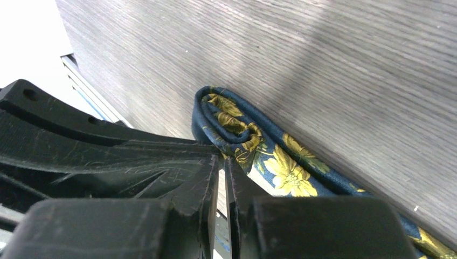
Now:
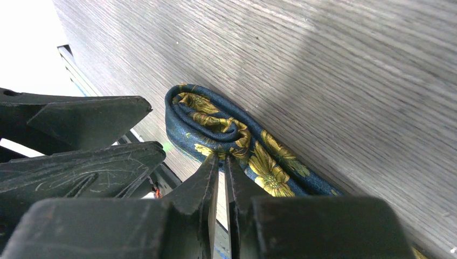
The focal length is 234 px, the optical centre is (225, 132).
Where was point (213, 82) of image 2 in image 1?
[219, 84]
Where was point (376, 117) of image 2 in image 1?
[353, 107]
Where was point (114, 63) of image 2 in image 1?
[122, 71]
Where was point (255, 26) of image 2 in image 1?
[256, 38]
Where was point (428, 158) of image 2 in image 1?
[392, 136]
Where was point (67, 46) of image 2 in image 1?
[72, 55]
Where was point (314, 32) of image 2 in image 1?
[303, 42]
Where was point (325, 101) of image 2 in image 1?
[314, 96]
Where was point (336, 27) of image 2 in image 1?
[319, 38]
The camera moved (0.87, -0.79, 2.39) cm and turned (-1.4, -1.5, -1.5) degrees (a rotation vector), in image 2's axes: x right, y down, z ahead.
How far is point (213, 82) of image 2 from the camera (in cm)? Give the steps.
Match in image 1: (219, 84)
Lens distortion: small
Corrected for the turn = (219, 84) rotated by (1.4, 1.5, 1.5) degrees = (226, 78)
Parallax in x = 226 - 213 = 13 px
Pixels from centre = 226 - 225 = 1 px
Depth = (focal length * move right - pixels from centre * move ahead) / parallax = (234 * 0.87 - 1 * 2.39) / 13 = (203.58 - 2.39) / 13 = 201.19 / 13 = 15.5 cm
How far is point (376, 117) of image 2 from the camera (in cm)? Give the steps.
Match in image 1: (353, 107)
Lens distortion: small
Corrected for the turn = (353, 107) rotated by (1.4, 1.5, 1.5) degrees = (362, 104)
Parallax in x = 362 - 376 = -14 px
Pixels from centre = 362 - 225 = 137 px
Depth = (focal length * move right - pixels from centre * move ahead) / parallax = (234 * 0.87 - 137 * 2.39) / (-14) = (203.58 - 327.43) / (-14) = -123.85 / (-14) = 8.8 cm
